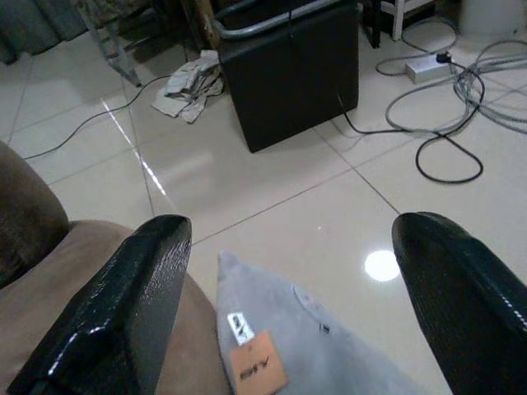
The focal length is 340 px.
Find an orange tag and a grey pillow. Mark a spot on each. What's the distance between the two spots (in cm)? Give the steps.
Orange tag: pixel (257, 364), depth ≈ 28.0 cm
Grey pillow: pixel (326, 361), depth ≈ 28.1 cm
Difference in the image plane ≈ 5.8 cm
Depth difference = 28.1 - 28.0 = 0.1 cm
Distance = √(difference in the image plane² + depth difference²) = √(5.8² + 0.1²) = 5.8 cm
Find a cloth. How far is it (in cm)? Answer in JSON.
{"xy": [196, 81], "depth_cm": 122.1}
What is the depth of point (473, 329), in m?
0.066
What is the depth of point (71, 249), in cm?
42.0
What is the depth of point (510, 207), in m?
0.734
